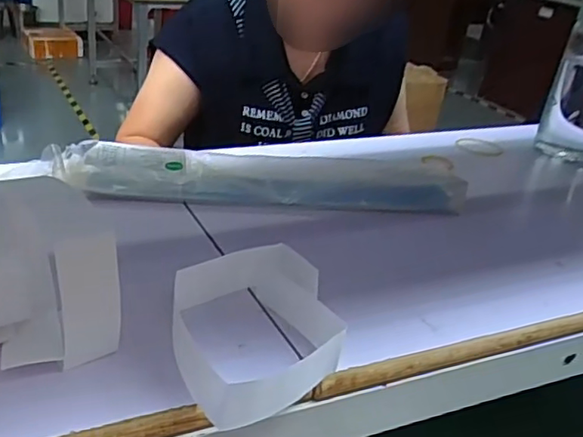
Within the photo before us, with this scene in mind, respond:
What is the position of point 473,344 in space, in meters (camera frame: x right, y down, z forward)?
(0.102, 0.072, 0.356)

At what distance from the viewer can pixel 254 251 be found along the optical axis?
1.161 ft

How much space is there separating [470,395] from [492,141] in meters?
0.37

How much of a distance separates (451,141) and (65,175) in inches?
15.97

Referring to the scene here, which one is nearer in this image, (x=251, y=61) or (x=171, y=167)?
(x=171, y=167)

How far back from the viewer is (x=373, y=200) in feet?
1.65

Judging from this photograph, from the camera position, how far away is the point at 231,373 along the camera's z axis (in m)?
0.26

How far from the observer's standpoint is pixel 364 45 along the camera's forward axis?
97.4 cm

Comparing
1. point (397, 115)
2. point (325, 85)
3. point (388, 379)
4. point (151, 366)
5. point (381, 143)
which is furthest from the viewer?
point (397, 115)

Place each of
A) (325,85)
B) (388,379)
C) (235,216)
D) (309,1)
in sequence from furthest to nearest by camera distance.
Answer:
1. (325,85)
2. (309,1)
3. (235,216)
4. (388,379)

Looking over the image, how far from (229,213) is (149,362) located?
0.18 meters

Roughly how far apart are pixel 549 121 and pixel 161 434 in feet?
1.70

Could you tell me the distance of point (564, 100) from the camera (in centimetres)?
61.5

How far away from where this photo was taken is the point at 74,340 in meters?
0.28

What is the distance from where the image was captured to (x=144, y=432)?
0.27 metres

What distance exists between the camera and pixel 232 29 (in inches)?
35.95

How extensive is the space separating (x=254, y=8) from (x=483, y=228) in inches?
19.32

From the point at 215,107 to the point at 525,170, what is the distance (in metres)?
0.46

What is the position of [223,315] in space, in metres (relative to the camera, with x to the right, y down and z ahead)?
(-0.040, 0.056, 0.344)

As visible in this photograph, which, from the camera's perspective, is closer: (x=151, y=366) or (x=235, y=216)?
(x=151, y=366)

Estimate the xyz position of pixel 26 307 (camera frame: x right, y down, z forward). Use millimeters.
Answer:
(-139, 47, 299)

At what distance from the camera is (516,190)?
672mm

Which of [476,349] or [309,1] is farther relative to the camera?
[309,1]
